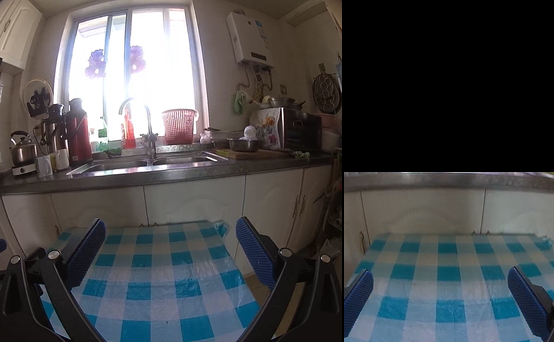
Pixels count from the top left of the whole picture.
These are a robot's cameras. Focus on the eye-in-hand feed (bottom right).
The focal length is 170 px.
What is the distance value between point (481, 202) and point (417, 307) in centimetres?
37.6

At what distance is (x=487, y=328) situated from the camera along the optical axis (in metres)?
0.287

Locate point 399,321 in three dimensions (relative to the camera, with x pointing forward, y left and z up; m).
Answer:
(0.289, 0.089, -0.125)

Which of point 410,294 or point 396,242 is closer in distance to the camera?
point 410,294

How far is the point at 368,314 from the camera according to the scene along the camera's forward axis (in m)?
0.291

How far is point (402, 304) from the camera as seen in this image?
324 millimetres

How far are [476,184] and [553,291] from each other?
0.369m

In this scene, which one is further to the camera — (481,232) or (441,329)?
(481,232)

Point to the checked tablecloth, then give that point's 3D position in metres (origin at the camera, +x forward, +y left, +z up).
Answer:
[453, 306], at (0.330, -0.010, -0.101)

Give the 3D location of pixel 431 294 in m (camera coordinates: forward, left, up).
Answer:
(0.355, 0.036, -0.081)

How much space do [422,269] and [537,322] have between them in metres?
0.359

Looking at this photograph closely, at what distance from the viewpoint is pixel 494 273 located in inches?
16.43

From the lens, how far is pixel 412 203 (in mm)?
498

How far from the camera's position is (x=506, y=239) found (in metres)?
0.559

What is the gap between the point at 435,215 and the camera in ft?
1.731

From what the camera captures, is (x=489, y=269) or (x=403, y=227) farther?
(x=403, y=227)

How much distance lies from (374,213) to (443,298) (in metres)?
0.365

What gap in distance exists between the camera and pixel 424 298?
0.343 m
